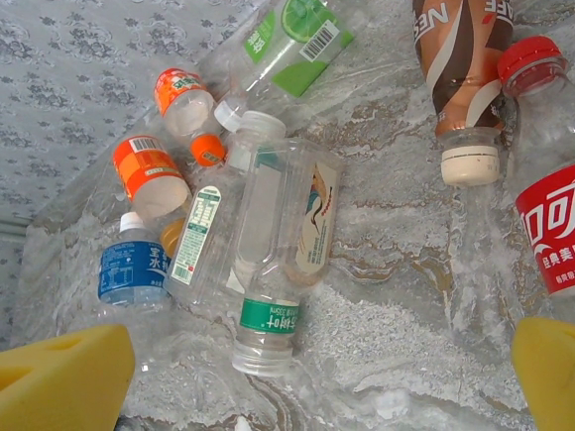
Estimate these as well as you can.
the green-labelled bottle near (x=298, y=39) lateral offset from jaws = 1.6cm to the left.
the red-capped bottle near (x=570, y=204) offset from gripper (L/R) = 10.1cm to the right.
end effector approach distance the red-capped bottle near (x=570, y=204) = 6.8cm.
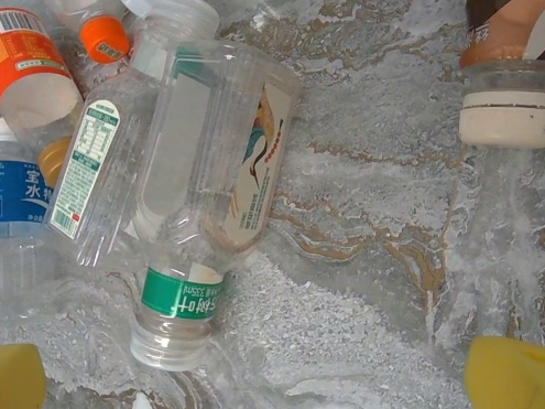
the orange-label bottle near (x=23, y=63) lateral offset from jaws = 16.3cm to the left.
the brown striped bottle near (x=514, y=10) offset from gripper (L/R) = 9.0cm to the right.
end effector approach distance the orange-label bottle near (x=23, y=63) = 25.1cm.
